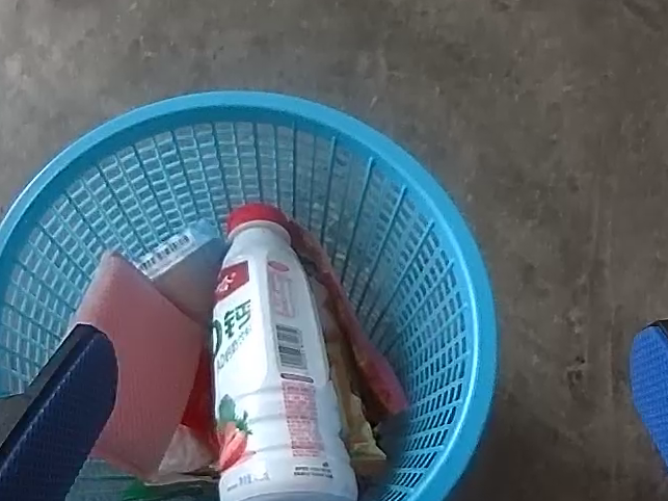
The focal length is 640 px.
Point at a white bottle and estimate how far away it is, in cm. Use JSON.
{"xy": [287, 475], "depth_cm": 24.0}
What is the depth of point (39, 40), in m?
0.601
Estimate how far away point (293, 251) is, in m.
0.354
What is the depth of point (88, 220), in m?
0.317
